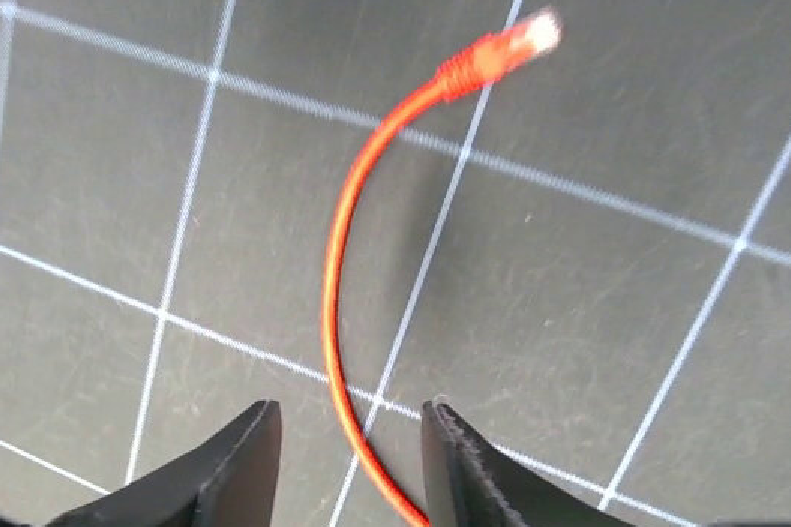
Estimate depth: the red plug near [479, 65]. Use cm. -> 21.3
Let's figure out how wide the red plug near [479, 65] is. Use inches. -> 0.6
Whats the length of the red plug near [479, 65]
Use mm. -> 46
